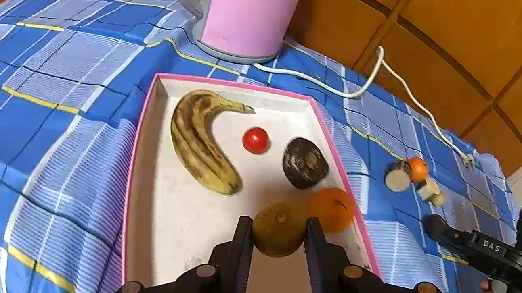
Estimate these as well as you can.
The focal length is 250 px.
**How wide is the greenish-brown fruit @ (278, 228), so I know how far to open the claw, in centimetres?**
Somewhere near 2.4 cm.

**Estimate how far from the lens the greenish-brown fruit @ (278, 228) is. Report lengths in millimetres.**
The camera is 106 mm from the greenish-brown fruit @ (278, 228).

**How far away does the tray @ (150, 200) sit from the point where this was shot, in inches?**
It's roughly 6.8 in from the lens.

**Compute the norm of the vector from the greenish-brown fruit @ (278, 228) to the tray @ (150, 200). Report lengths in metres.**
They're about 0.119 m apart.

